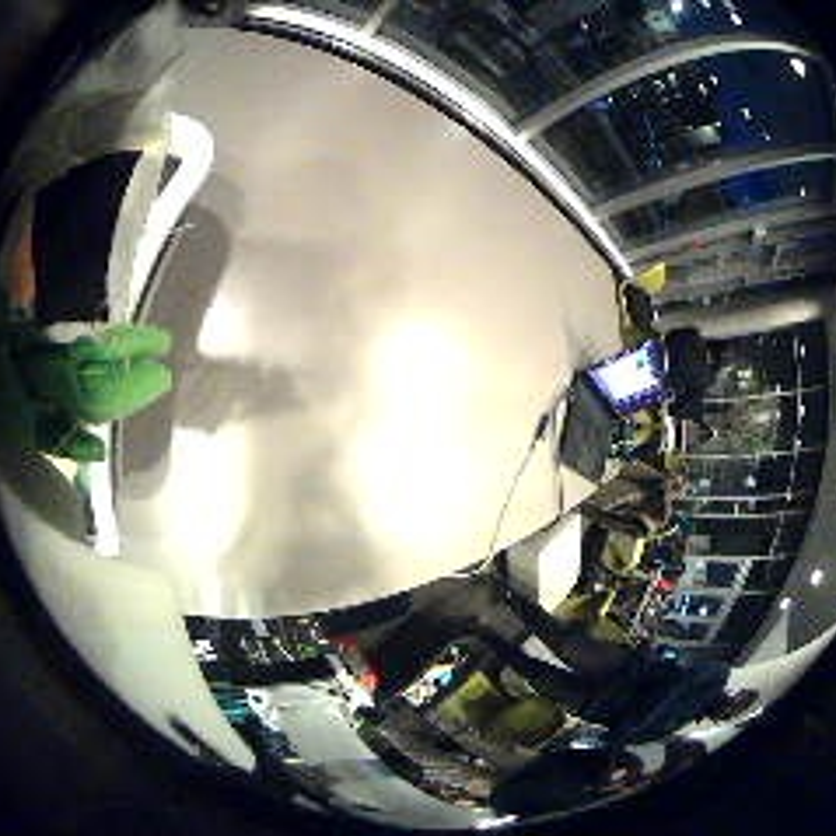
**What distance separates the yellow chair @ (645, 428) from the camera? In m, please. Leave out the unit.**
3.024

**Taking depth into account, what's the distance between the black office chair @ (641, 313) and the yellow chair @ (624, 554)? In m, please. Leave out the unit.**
2.696

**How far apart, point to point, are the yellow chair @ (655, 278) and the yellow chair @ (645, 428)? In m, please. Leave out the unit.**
2.258

